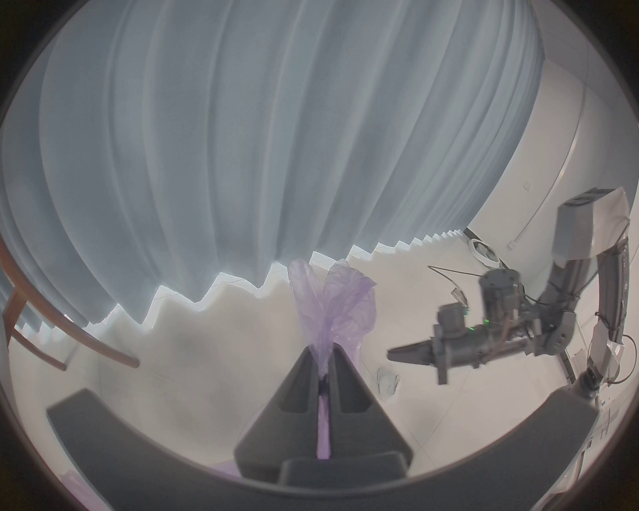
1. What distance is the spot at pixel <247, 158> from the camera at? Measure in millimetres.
about 281 mm
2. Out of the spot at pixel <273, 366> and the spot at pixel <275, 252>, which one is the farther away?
the spot at pixel <275, 252>
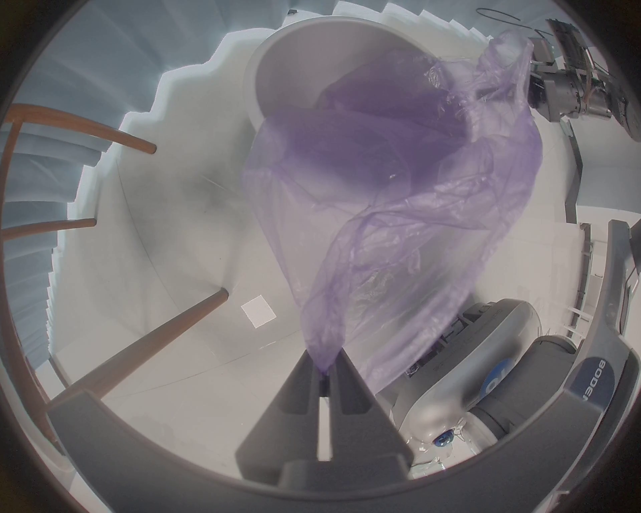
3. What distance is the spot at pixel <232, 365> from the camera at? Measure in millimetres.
about 399 mm
